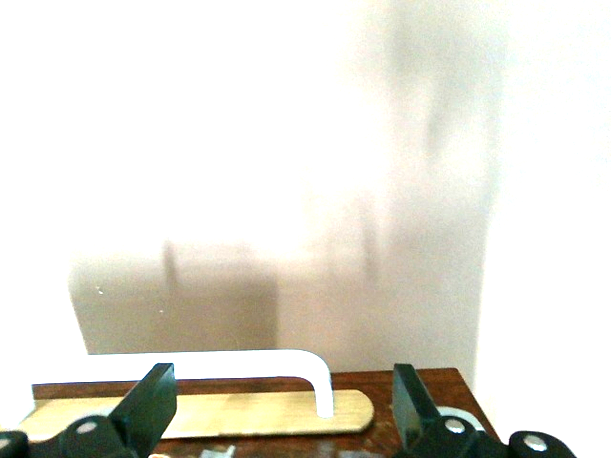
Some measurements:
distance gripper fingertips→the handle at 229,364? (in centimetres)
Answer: 3.5
